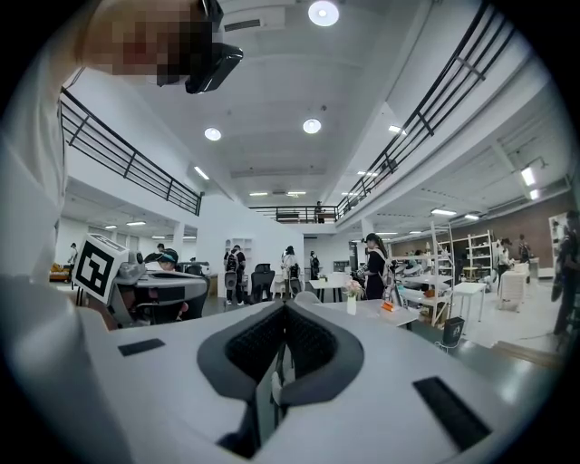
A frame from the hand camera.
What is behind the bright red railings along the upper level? The railings along the upper level are black, not red, and behind them are mostly pale walls and ceiling.
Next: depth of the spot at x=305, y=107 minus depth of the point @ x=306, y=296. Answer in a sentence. Subtracting the depth of the point @ x=306, y=296 from that of the spot at x=305, y=107 gives 1.68 m.
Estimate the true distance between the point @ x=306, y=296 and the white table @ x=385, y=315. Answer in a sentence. The distance of the point @ x=306, y=296 from the white table @ x=385, y=315 is about 0.98 m.
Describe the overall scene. This is a wide fisheye view of a large, bright indoor workspace with a high ceiling and an upper level. Several people are standing or sitting among tables, chairs and shelves. A gripper fills the bottom of the view, and someone whose face is blurred out is very close at the upper left.
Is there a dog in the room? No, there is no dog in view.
